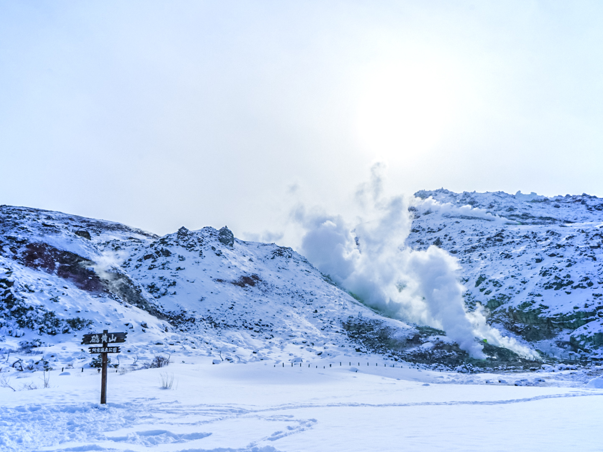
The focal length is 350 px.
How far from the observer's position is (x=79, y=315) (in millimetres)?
27806

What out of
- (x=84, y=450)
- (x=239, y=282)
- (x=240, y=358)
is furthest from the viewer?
(x=239, y=282)

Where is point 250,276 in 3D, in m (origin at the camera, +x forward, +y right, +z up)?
(59.73, -8.73, -8.72)

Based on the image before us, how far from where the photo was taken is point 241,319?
45.5m

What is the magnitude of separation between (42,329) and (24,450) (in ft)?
70.6

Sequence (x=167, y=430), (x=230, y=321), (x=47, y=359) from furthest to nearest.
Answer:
(x=230, y=321), (x=47, y=359), (x=167, y=430)

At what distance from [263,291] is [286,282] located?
752 centimetres

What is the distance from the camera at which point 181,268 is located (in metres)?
52.6

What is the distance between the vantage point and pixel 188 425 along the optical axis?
9.93 meters

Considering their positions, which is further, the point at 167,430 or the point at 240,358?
the point at 240,358

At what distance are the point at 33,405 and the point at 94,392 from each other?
9.22 ft

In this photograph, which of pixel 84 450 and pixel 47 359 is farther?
pixel 47 359

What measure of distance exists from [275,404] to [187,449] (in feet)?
22.5

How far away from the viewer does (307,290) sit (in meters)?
62.3

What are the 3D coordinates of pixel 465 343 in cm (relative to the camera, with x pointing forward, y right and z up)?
(4141, 1982, -1424)

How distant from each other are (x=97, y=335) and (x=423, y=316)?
54.2 meters

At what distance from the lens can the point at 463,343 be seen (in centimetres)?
4154

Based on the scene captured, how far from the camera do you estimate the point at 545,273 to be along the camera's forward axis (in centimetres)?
5716

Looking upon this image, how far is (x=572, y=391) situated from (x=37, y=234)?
45896mm

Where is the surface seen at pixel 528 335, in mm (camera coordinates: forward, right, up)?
(50692, 33575, -16190)

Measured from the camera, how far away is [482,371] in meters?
35.1

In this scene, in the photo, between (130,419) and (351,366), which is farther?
(351,366)

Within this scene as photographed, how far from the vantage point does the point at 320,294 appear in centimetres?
6215
